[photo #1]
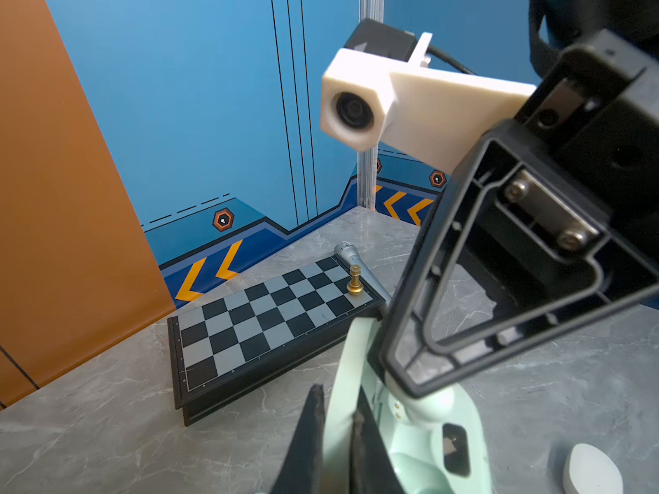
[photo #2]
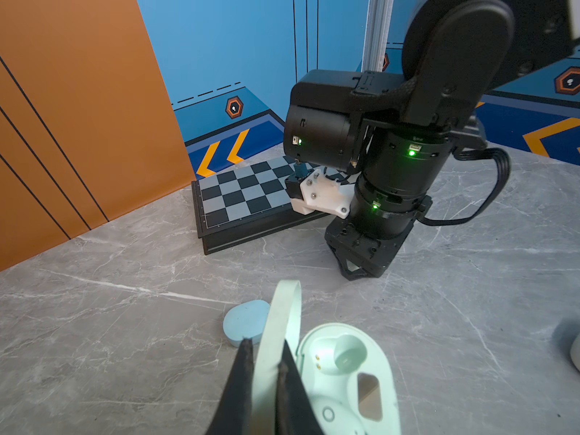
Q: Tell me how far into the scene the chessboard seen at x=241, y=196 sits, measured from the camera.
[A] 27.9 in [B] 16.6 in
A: [B] 16.6 in
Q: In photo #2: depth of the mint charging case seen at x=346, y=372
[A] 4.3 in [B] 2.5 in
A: [A] 4.3 in
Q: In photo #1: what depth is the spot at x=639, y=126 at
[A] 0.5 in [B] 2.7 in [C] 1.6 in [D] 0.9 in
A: [B] 2.7 in
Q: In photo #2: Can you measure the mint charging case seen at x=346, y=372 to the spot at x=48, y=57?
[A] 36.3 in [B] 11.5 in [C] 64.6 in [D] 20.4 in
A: [D] 20.4 in
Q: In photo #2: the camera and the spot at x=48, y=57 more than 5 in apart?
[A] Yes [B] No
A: [A] Yes
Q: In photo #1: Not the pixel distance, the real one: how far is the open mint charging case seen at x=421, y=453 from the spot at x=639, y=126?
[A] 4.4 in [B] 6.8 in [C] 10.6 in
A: [A] 4.4 in
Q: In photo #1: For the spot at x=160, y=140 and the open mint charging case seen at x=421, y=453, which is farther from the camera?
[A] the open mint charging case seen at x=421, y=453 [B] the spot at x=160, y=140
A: [B] the spot at x=160, y=140
